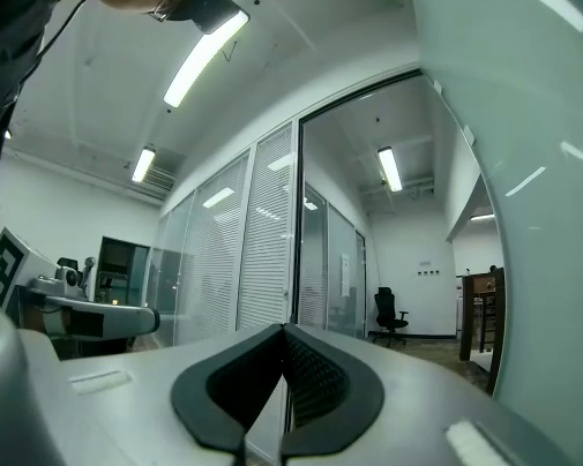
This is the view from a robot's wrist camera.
Is pixel x=427, y=165 less than 7 m out from the lens?
[A] No
[B] Yes
B

Is pixel x=169, y=257 less than 3 m out from the lens?
[A] No
[B] Yes
B

Is pixel x=176, y=233 less than 3.4 m out from the lens?
[A] No
[B] Yes
B

